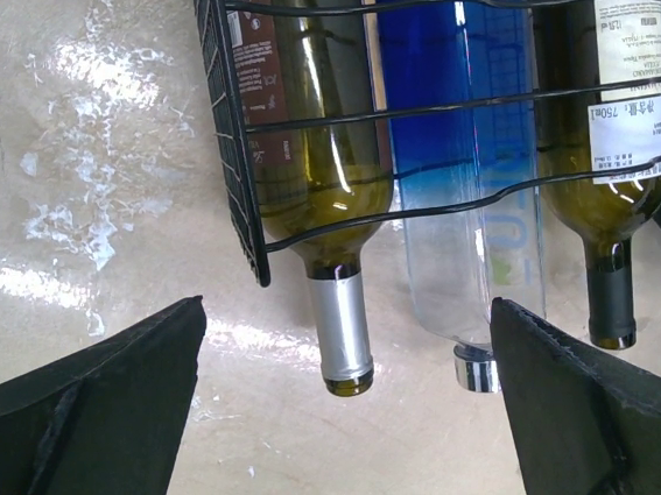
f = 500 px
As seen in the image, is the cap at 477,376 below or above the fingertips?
below
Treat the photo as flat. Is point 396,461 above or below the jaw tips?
below
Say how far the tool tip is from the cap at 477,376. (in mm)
176 millimeters
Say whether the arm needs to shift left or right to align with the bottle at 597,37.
right
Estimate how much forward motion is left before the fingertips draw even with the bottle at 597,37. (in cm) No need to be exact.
18 centimeters
